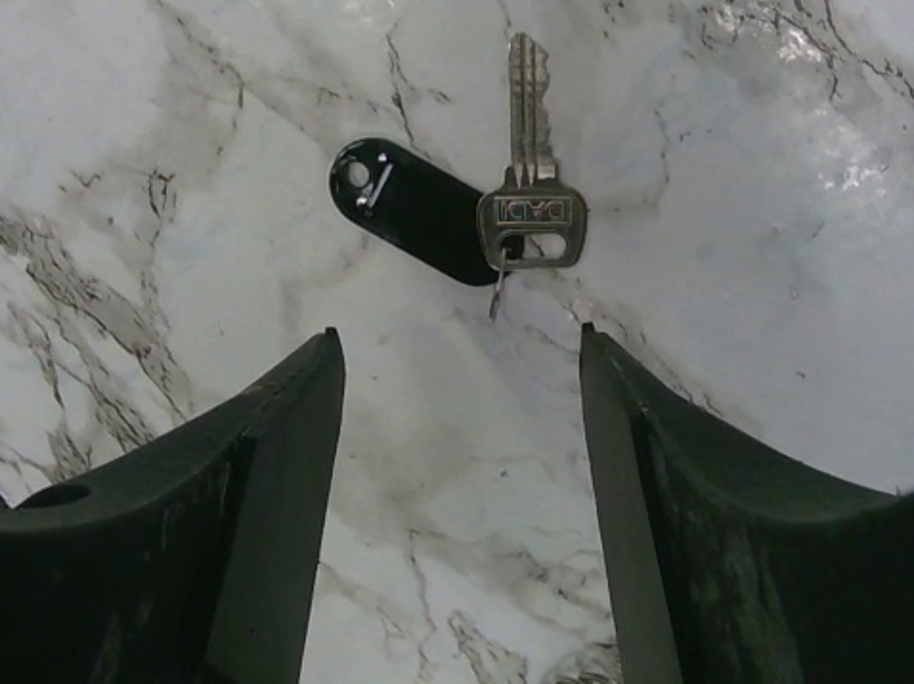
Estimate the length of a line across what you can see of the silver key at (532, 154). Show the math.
Real size ≈ 5.1 cm
Edges: (532, 41), (532, 268)
Size in the image = 268 - 41 = 227 px
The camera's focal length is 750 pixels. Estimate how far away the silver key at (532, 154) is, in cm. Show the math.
Distance from the camera = focal length · real size / size in the image = 750 · 5.1 / 227 = 16.9 cm
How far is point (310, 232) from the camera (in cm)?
18.6
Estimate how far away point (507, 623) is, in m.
0.222
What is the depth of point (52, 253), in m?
0.202
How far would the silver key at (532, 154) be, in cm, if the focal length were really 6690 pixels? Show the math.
Distance from the camera = focal length · real size / size in the image = 6690 · 5.1 / 227 = 150.3 cm
